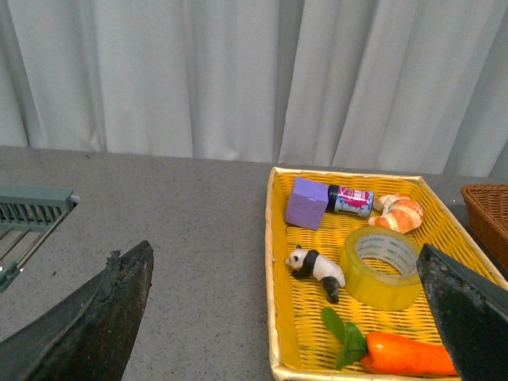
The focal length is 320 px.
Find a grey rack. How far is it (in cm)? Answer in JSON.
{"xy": [32, 210], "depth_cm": 59.5}
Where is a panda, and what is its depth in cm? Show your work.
Position in the image: (307, 262)
Opposite edges: (290, 253), (338, 287)
Span in pixels = sqrt((338 - 290)**2 + (287 - 253)**2) = 59 px
Real span ~ 7.6 cm
Distance = focal length * real span / span in pixels = 320 * 7.6 / 59 = 41.2 cm
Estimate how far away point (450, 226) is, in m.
0.485
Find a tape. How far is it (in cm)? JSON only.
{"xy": [385, 291], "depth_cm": 39.4}
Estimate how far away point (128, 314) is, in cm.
8.4
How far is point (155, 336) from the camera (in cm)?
37.2
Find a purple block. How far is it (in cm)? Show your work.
Position in the image: (307, 202)
Opposite edges: (301, 226), (313, 181)
Span in pixels = sqrt((313 - 301)**2 + (226 - 181)**2) = 47 px
Real span ~ 7.9 cm
Distance = focal length * real span / span in pixels = 320 * 7.9 / 47 = 53.8 cm
